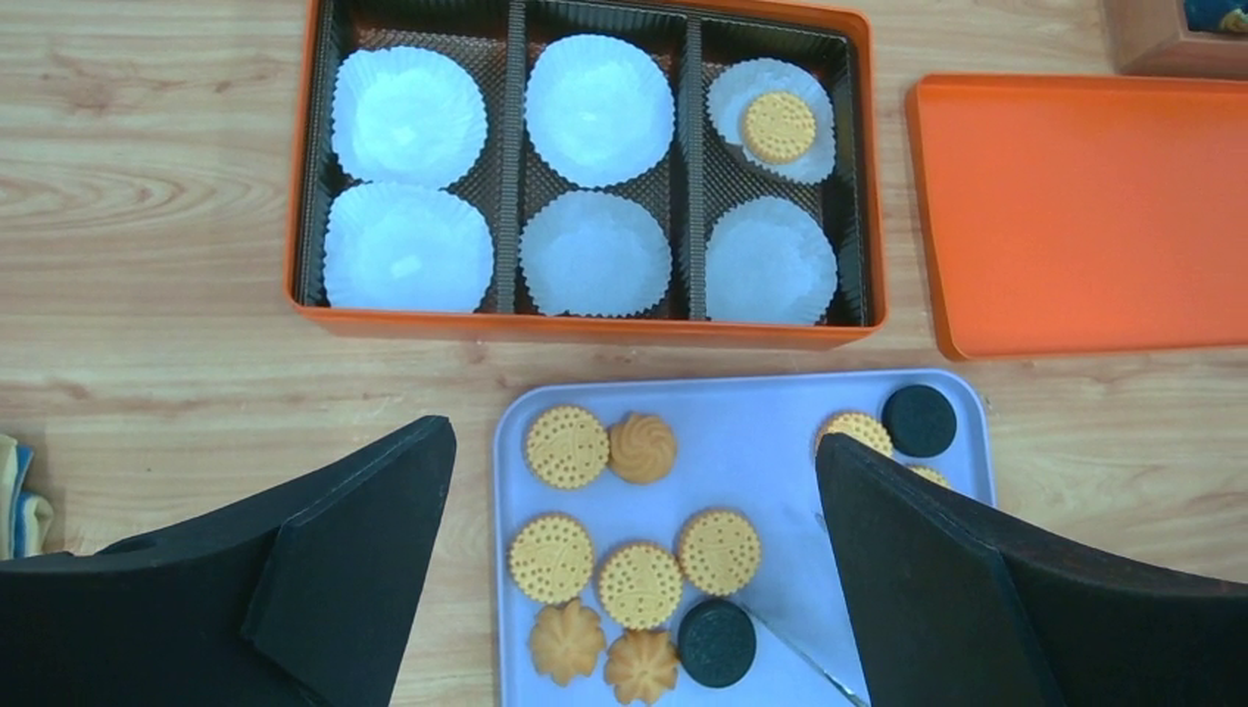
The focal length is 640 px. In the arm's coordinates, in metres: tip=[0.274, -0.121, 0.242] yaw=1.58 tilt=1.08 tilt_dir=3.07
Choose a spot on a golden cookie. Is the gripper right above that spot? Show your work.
Golden cookie: pixel (565, 442)
Spot straight below the gripper: (575, 466)
Gap right in the picture ≈ -0.006 m
Gap up in the picture ≈ 0.013 m
Picture right, in the arm's axes = (cos(yaw), sin(yaw)) = (cos(1.58), sin(1.58)) = (-0.009, 1.000)
Picture up, in the arm's axes = (-sin(yaw), cos(yaw)) = (-1.000, -0.009)
Move = gap right × picture right + gap up × picture up = -0.006 × (-0.009, 1.000) + 0.013 × (-1.000, -0.009) = (-0.013, -0.006) m
Target = tip + move = (0.274, -0.121) + (-0.013, -0.006) = (0.261, -0.127) m
Length of the move = √((-0.013)² + (-0.006)²) = 0.014 m
Lined up (within 0.02 m)? 0.014 < 0.02, so yes
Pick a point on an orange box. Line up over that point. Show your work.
Orange box: pixel (704, 33)
Spot straight below the gripper: (575, 466)
Gap right in the picture ≈ 0.065 m
Gap up in the picture ≈ 0.260 m
Picture right, in the arm's axes = (cos(yaw), sin(yaw)) = (cos(1.58), sin(1.58)) = (-0.009, 1.000)
Picture up, in the arm's axes = (-sin(yaw), cos(yaw)) = (-1.000, -0.009)
Move = gap right × picture right + gap up × picture up = 0.065 × (-0.009, 1.000) + 0.260 × (-1.000, -0.009) = (-0.261, 0.063) m
Target = tip + move = (0.274, -0.121) + (-0.261, 0.063) = (0.013, -0.058) m
Length of the move = √((-0.261)² + 0.063²) = 0.268 m
Lined up before moving (within 0.02 m)? 0.268 ≥ 0.02, so no
